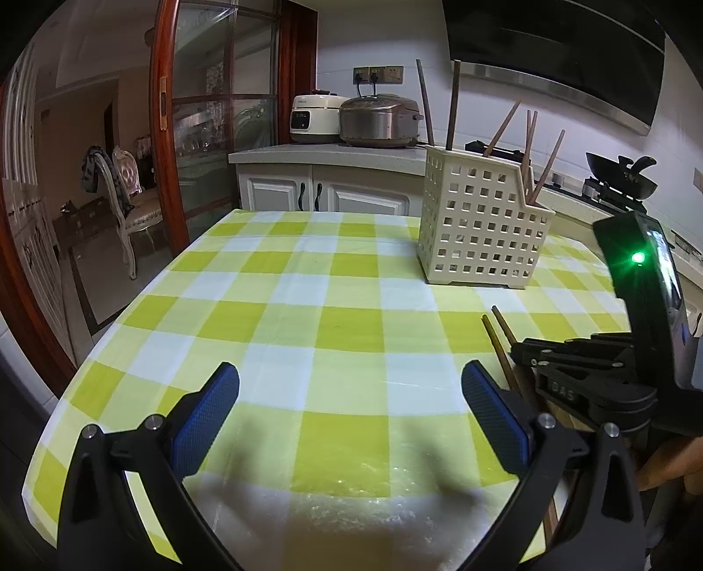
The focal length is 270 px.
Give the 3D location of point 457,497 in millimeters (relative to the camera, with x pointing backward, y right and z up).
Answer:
(-114, 62, -122)

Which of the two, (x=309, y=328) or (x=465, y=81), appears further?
(x=465, y=81)

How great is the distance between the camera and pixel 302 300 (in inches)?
10.65

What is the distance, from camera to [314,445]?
0.15 metres

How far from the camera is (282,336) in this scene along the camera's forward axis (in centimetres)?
22.7

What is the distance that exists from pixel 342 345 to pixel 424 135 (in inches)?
45.84

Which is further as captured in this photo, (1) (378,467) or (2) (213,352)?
(2) (213,352)

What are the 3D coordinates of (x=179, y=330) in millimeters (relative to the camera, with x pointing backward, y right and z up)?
(-225, -168, -40)

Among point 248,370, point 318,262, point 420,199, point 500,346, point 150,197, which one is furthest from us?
point 150,197

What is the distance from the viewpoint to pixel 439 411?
6.61 inches

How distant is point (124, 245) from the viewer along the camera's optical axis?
59.86 inches

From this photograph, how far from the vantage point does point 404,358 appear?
210 millimetres

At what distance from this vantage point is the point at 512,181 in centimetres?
22.3

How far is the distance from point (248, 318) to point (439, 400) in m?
0.18

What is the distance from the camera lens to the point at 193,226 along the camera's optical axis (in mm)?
1021

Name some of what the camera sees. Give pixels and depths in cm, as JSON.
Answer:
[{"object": "checked bench", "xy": [281, 316], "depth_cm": 24.9}, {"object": "white cooker", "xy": [314, 119], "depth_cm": 93.6}]

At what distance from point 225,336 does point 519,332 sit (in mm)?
283

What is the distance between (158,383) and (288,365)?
0.372 ft
